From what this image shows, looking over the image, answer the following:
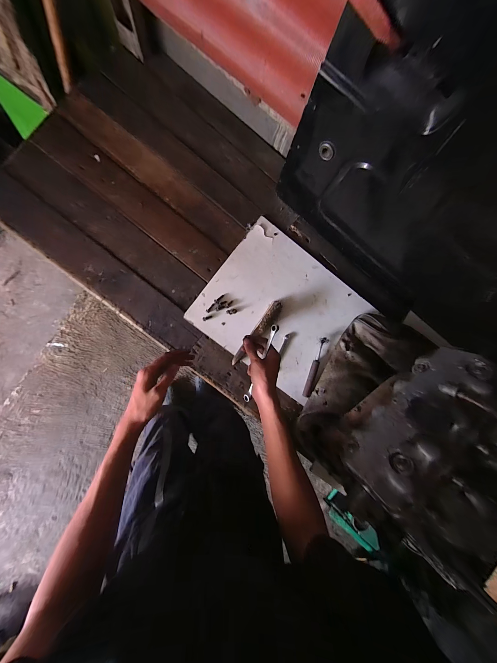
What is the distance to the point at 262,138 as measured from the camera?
0.668 meters

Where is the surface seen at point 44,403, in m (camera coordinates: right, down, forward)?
(-0.983, 0.346, 1.140)

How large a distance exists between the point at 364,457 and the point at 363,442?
0.092 feet

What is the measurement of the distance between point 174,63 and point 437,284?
93.6cm

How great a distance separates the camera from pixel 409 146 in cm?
60.1

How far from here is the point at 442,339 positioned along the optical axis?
0.657 meters

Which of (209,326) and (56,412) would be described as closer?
(209,326)

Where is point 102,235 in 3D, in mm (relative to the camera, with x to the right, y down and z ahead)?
(-378, -249, 612)

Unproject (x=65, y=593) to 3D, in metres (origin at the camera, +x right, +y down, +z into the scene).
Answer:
(-0.216, 0.309, 0.279)

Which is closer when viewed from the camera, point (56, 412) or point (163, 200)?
point (163, 200)

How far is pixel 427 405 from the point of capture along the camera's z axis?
40.6 cm

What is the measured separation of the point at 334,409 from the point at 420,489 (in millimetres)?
259

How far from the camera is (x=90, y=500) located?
334 mm

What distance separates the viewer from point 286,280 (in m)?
0.678

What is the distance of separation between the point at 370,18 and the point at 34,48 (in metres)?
0.820

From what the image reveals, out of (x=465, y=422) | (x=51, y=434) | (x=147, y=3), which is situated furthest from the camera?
(x=51, y=434)

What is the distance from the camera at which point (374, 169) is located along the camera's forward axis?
2.137 feet

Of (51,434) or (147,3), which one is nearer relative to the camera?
(147,3)

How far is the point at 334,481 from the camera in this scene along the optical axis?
0.602 m

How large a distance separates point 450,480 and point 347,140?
0.734 meters

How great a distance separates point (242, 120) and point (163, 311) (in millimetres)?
570

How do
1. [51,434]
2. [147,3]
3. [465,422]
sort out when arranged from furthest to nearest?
[51,434] > [147,3] > [465,422]

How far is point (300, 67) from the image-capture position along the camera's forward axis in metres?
0.436
